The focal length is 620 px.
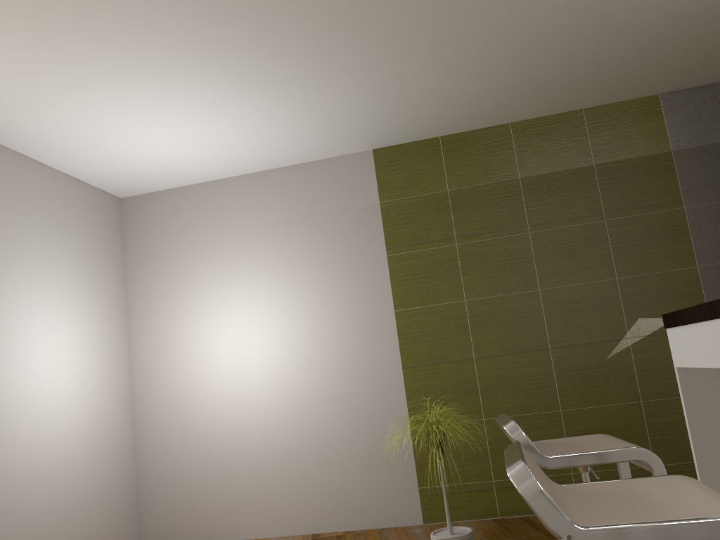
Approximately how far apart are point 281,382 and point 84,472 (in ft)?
4.75

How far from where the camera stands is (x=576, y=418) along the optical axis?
4.22 meters

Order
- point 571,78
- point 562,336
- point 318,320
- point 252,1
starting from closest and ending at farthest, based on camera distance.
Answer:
point 252,1, point 571,78, point 562,336, point 318,320

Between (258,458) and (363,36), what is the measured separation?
3.06 m

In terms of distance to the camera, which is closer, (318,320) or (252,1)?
(252,1)

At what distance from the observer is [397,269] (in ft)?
15.1

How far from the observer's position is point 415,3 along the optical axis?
2962mm

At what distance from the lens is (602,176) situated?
4417 millimetres

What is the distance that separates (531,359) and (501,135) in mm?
1646

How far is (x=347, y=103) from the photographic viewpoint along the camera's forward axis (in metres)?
3.93

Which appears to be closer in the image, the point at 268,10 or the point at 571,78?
the point at 268,10

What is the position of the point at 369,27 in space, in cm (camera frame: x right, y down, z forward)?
(5, -121, 311)

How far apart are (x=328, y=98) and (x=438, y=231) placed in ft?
4.37

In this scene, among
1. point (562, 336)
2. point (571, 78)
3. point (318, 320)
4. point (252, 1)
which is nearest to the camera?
point (252, 1)

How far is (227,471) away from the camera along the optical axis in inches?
183

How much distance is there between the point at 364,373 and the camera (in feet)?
14.9

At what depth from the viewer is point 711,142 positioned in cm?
430

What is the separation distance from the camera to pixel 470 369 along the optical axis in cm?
440

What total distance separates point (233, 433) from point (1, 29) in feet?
10.0

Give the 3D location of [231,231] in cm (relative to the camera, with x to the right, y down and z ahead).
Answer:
(-101, -30, 493)

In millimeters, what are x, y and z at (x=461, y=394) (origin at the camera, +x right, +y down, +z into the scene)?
(716, 874, 4392)

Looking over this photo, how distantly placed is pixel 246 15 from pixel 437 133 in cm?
207

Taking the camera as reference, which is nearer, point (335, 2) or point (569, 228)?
point (335, 2)
